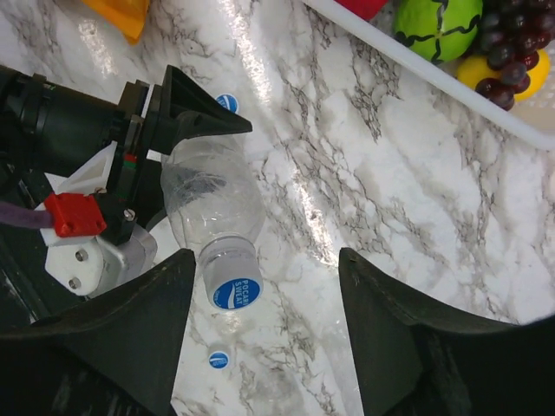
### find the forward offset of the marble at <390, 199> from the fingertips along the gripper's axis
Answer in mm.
206mm

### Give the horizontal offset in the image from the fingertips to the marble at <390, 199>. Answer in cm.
14.8cm to the right

